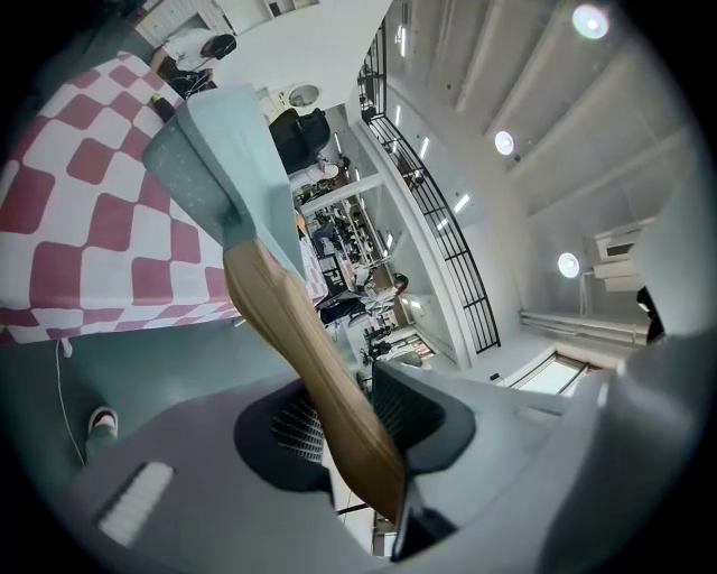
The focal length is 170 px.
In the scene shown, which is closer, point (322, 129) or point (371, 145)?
point (322, 129)

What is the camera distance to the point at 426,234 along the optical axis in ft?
12.29

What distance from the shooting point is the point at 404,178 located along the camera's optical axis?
440.1 cm

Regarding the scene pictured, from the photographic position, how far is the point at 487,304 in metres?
3.68

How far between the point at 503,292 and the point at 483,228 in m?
1.85

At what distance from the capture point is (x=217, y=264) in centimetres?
33.4

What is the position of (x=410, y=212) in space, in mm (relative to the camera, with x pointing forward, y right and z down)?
(3897, 1371, -1796)

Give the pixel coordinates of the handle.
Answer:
(315, 358)

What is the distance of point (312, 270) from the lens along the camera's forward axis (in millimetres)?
911

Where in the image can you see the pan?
(220, 146)

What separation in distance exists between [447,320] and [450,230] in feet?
7.55

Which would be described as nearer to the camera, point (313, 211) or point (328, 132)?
point (328, 132)

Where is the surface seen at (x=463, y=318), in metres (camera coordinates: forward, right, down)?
(3.564, 2.552, 0.812)

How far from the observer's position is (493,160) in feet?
12.07

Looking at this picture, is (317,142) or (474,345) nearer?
(317,142)

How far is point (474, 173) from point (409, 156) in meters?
2.18

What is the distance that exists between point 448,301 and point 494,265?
6.058 feet

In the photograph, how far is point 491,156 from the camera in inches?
145.88

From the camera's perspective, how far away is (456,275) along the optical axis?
3841mm
